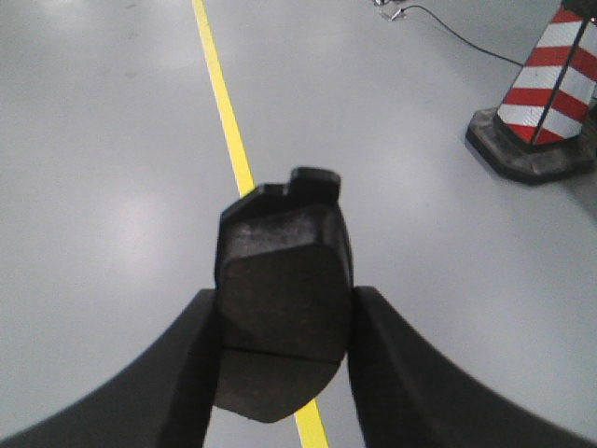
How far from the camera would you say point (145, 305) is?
1.21 meters

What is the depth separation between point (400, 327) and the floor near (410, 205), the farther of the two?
1.34 meters

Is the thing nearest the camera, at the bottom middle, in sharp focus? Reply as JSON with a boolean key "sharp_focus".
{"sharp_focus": false}

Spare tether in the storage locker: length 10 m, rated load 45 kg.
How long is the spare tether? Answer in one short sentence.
The spare tether is 10 m long.

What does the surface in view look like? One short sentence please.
It's a smooth, plain grey surface with a yellow line running along it.

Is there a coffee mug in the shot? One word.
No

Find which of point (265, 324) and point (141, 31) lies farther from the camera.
point (141, 31)

